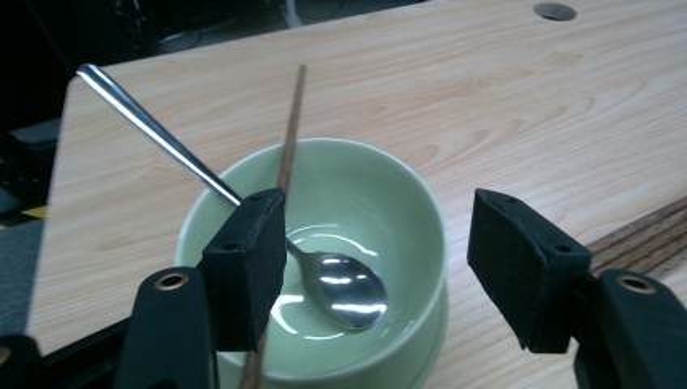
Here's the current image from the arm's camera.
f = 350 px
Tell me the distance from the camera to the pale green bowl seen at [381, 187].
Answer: Approximately 0.195m.
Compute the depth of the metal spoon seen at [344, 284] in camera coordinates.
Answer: Roughly 0.181m.
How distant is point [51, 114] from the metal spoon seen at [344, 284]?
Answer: That's roughly 1.403m.
